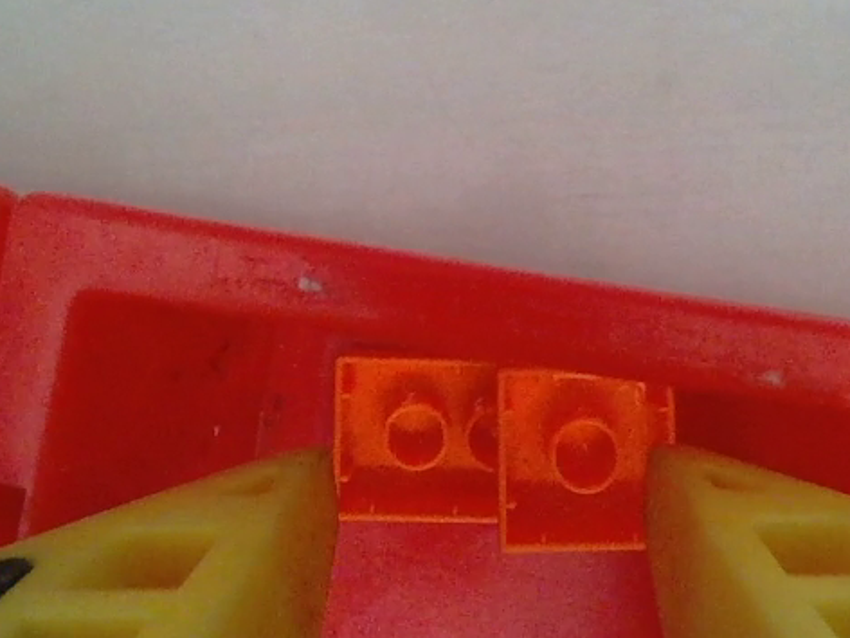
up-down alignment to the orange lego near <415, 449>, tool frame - 2.8 centimetres down
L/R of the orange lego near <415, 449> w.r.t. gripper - Left
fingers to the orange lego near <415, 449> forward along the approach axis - 3.5 centimetres
